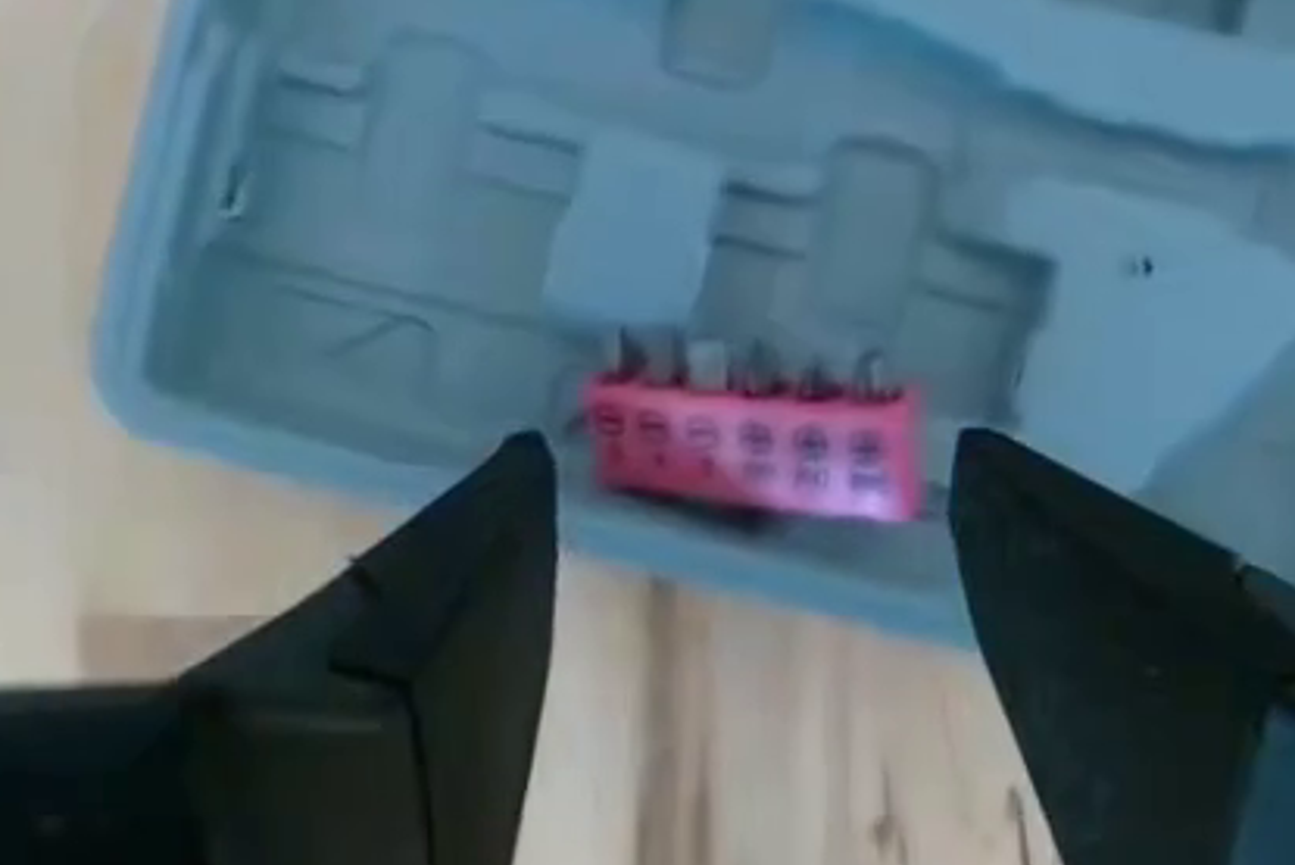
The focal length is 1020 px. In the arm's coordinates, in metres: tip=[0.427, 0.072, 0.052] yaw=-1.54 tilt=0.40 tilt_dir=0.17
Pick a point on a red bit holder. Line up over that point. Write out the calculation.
Red bit holder: at (784, 454)
Going straight down, the gripper lands at: (762, 470)
Error right in the image: about 0.003 m
Error up in the image: about 0.002 m
Image right, in the arm's axes = (cos(yaw), sin(yaw)) = (cos(-1.54), sin(-1.54)) = (0.031, -1.000)
Image up, in the arm's axes = (-sin(yaw), cos(yaw)) = (1.000, 0.031)
Move = error right * image right + error up * image up = 0.003 * (0.031, -1.000) + 0.002 * (1.000, 0.031) = (0.002, -0.003) m
Target = tip + move = (0.427, 0.072) + (0.002, -0.003) = (0.429, 0.069) m
Distance to move = sqrt(0.002^2 + (-0.003)^2) = 0.004 m
Lined up to begin with (within 0.02 m)? 0.004 < 0.02, so yes
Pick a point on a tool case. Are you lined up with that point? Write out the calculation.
Tool case: at (1062, 79)
Going straight down, the gripper lands at: (762, 470)
Error right in the image: about 0.045 m
Error up in the image: about 0.057 m
Image right, in the arm's axes = (cos(yaw), sin(yaw)) = (cos(-1.54), sin(-1.54)) = (0.031, -1.000)
Image up, in the arm's axes = (-sin(yaw), cos(yaw)) = (1.000, 0.031)
Move = error right * image right + error up * image up = 0.045 * (0.031, -1.000) + 0.057 * (1.000, 0.031) = (0.058, -0.043) m
Target = tip + move = (0.427, 0.072) + (0.058, -0.043) = (0.485, 0.029) m
Distance to move = sqrt(0.058^2 + (-0.043)^2) = 0.072 m
Lined up (within 0.02 m)? 0.072 >= 0.02, so no
